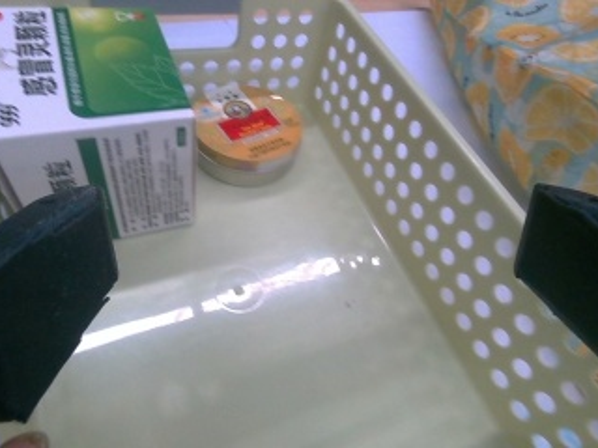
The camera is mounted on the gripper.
Is the pale yellow perforated basket at <421, 187> nearer the camera than pixel <350, 62>, or is it the reverse? Answer: the pale yellow perforated basket at <421, 187>
the depth at the round tin at <245, 131>? Answer: 247mm
distance from camera to pixel <232, 126>? Answer: 247mm
Does pixel <212, 101> lie beyond 520mm of the camera? True or false? Answer: false
What's the range from the camera to pixel <341, 210>? Answer: 256mm
For this image, determine the depth of pixel <213, 348>. Answer: 192mm
